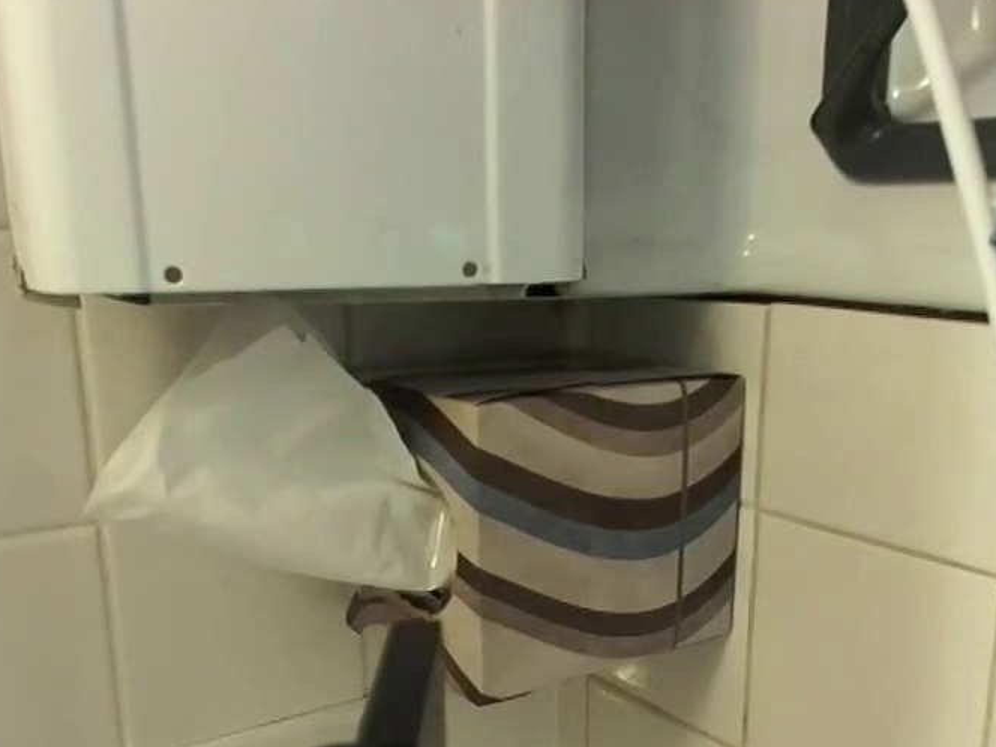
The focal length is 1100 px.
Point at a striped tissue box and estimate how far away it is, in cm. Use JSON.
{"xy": [593, 525], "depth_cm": 40.2}
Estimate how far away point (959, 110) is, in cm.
26.5
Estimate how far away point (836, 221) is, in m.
0.391
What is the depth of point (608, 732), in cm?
55.4
